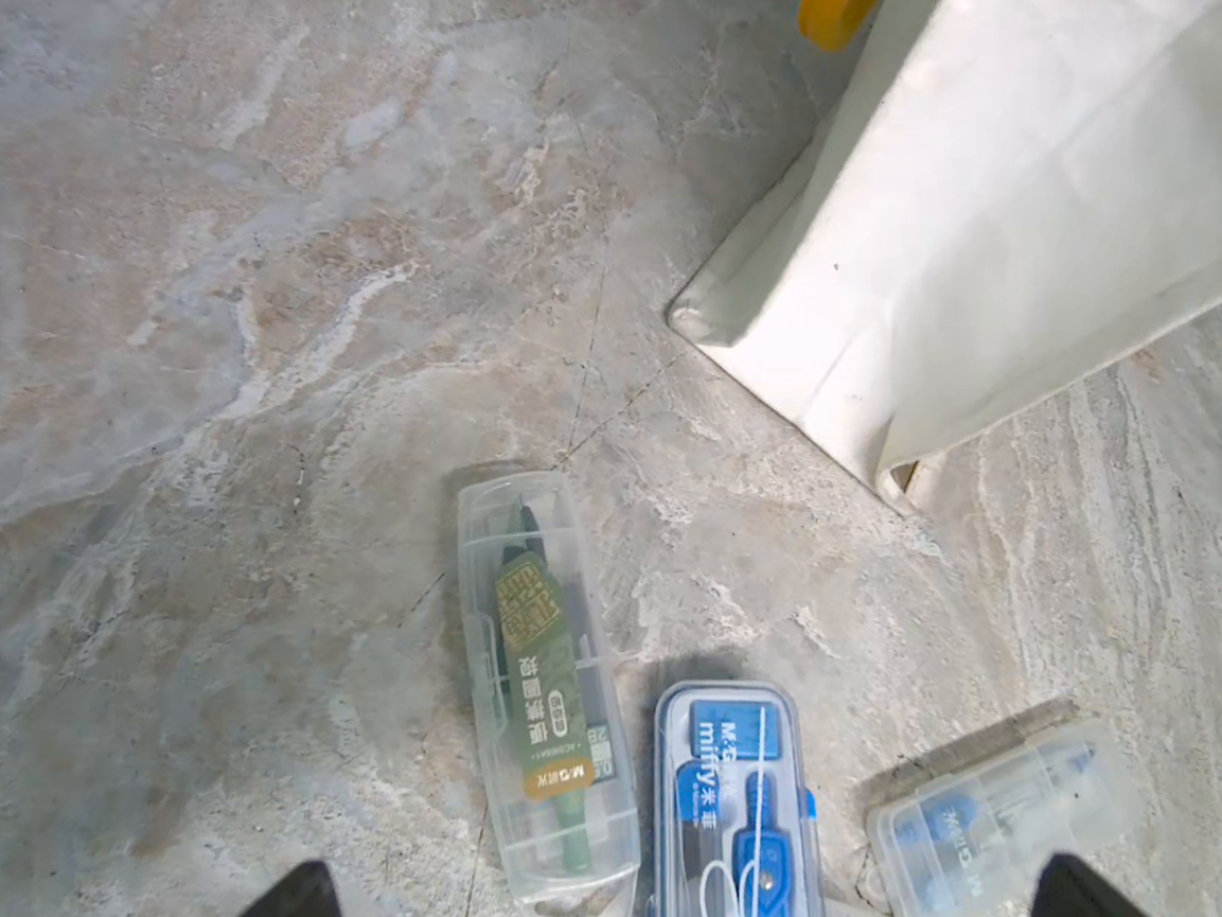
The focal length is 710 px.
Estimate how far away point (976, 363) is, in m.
0.283
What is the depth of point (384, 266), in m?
0.287
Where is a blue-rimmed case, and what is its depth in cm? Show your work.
Pixel: (725, 768)
Edges: (653, 898), (820, 884)
Size in the image = √((820 - 653)² + (898 - 884)²) = 168 px
Physical size ≈ 5.3 cm
Distance = focal length × physical size / size in the image = 710 × 5.3 / 168 = 22.4 cm
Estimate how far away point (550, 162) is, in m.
0.338
